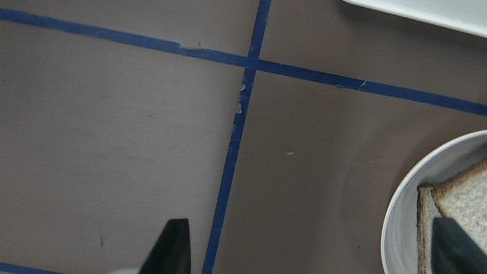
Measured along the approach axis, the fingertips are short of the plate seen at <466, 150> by 0.193 m.
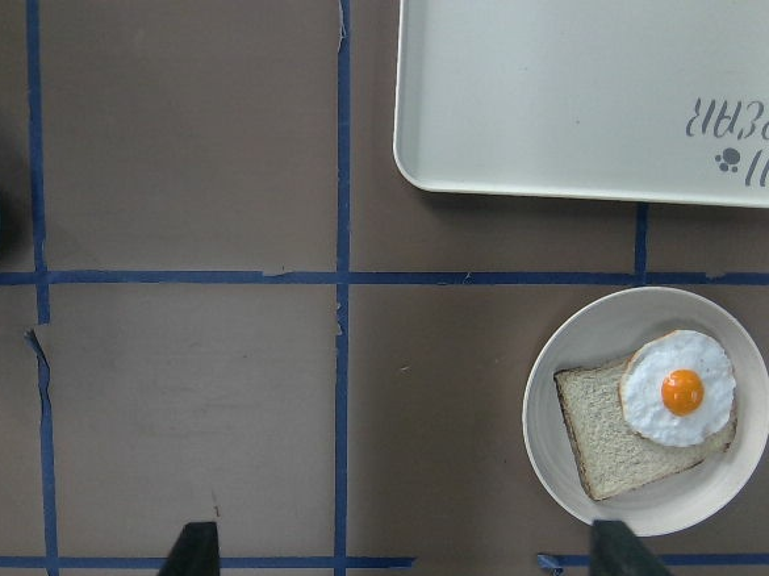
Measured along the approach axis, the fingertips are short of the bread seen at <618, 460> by 0.320 m.
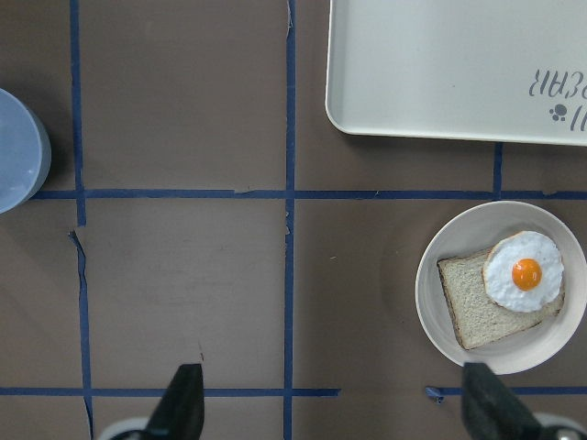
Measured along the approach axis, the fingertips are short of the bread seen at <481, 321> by 0.320 m.
